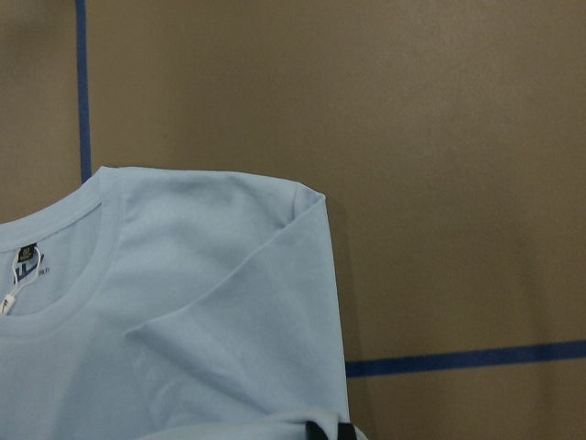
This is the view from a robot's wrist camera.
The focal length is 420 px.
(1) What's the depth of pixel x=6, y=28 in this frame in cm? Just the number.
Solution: 39.1
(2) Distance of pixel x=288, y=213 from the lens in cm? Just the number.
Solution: 29.6
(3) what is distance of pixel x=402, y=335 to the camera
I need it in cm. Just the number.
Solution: 27.1
